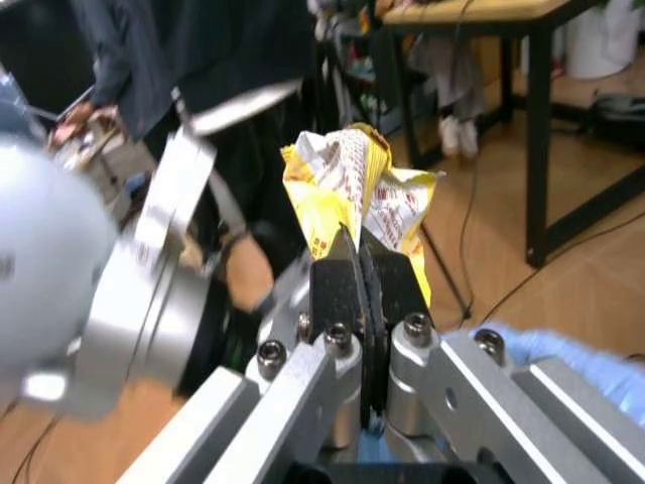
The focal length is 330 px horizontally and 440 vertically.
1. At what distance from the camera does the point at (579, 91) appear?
About 2.09 m
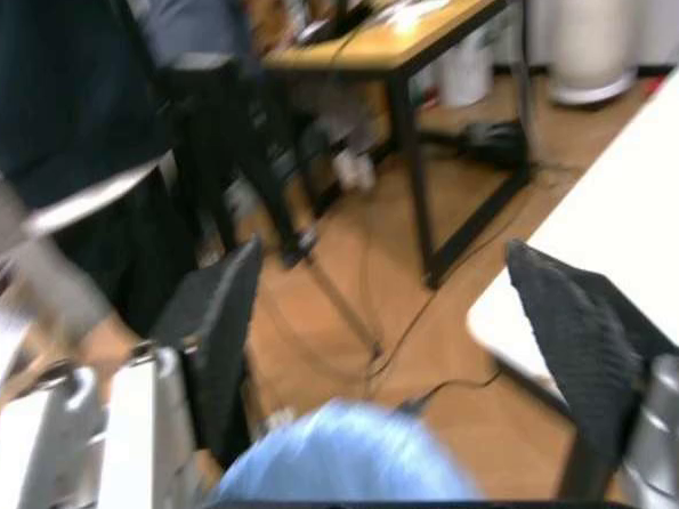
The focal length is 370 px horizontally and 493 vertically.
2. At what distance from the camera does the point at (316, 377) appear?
About 1.45 m
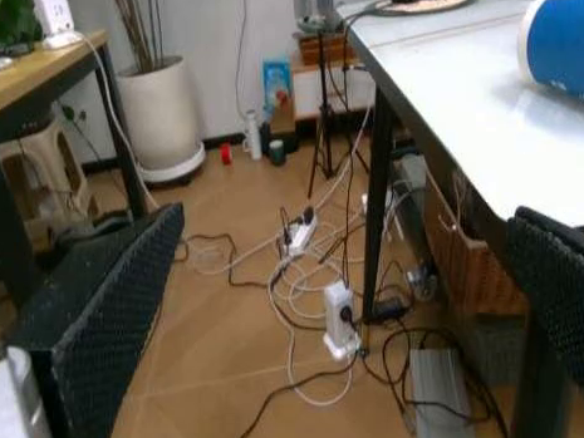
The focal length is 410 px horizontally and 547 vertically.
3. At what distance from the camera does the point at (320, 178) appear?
About 2.16 m
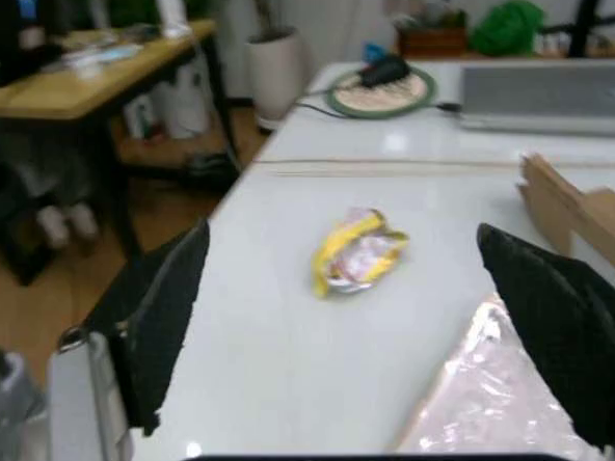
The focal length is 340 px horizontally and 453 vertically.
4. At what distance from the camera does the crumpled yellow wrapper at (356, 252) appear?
About 0.36 m
